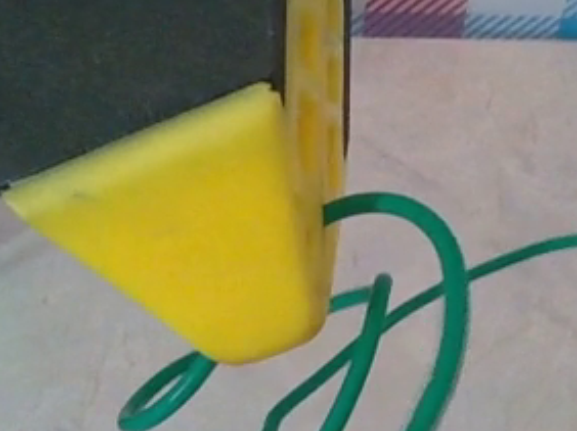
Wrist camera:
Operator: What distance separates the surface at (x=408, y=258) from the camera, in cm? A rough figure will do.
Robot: approximately 44 cm
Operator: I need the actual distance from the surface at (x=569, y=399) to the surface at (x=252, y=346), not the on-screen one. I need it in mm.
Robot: approximately 303 mm
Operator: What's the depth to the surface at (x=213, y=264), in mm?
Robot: approximately 103 mm
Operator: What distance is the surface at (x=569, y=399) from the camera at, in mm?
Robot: approximately 371 mm
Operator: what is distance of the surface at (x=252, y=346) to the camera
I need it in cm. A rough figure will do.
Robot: approximately 11 cm
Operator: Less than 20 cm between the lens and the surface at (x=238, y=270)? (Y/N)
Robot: Y
